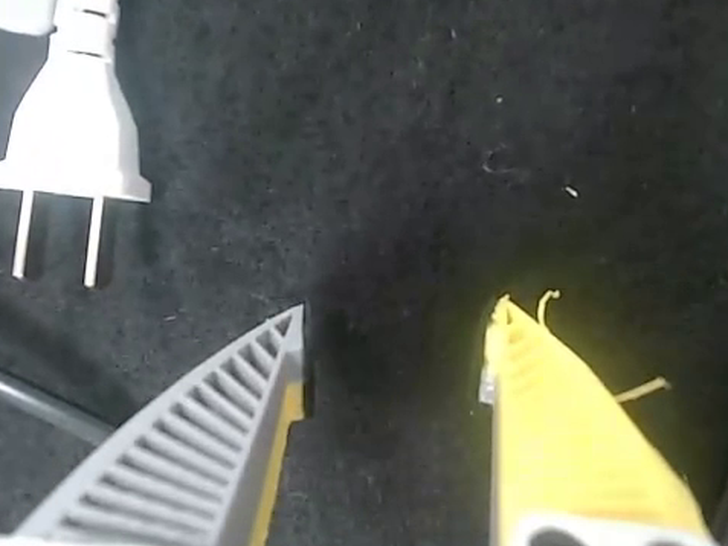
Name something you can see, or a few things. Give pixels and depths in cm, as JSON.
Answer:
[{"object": "loose two-prong plug", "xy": [69, 142], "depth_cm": 11.5}]

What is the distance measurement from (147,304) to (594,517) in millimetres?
87

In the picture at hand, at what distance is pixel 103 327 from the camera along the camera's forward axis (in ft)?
0.437

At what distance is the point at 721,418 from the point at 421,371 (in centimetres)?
5.3

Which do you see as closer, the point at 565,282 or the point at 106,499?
the point at 106,499

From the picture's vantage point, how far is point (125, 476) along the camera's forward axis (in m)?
0.086

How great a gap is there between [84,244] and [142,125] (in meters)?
0.025

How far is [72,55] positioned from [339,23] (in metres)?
0.045

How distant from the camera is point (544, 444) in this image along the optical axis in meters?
0.092

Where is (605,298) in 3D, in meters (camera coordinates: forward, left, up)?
(0.122, -0.042, -0.004)

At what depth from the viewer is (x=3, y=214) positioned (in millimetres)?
131

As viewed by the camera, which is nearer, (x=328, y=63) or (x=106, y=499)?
(x=106, y=499)

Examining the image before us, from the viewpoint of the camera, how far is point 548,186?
0.119m

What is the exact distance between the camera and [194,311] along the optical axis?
13.1cm

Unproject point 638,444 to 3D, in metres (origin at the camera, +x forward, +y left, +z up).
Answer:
(0.089, -0.035, -0.022)

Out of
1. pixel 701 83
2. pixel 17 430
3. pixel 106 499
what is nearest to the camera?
pixel 106 499

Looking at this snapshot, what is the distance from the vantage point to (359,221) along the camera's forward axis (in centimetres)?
12.4

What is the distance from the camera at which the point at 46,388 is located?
0.137 metres
